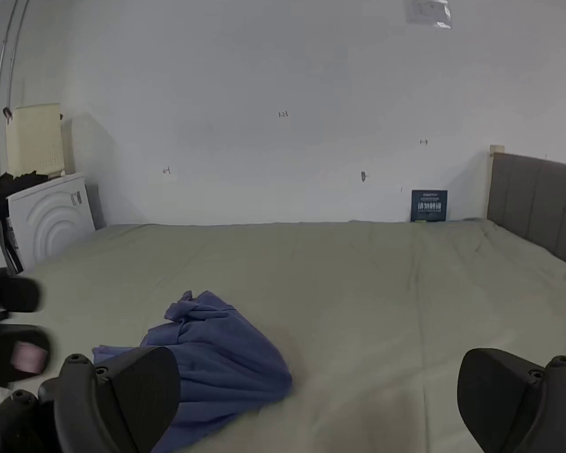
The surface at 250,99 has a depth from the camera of 104 cm.
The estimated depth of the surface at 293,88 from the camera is 99 cm.
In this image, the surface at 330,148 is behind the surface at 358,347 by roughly 66 cm.
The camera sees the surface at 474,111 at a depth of 82 cm.
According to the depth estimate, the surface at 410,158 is 97 cm from the camera.
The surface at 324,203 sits 111 cm from the camera.
